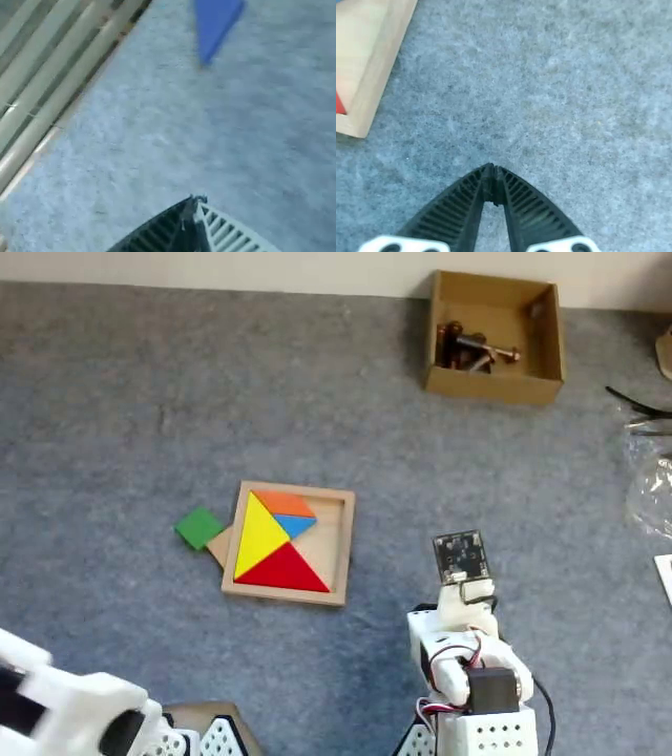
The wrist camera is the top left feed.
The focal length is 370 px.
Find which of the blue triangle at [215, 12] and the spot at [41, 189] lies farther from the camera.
That's the spot at [41, 189].

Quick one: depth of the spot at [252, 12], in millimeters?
It's 248 millimeters away.

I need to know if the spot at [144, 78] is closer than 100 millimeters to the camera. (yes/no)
No

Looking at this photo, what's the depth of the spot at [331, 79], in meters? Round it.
Close to 0.20 meters.

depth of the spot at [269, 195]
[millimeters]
About 195 millimeters.

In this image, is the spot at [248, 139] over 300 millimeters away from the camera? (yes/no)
No

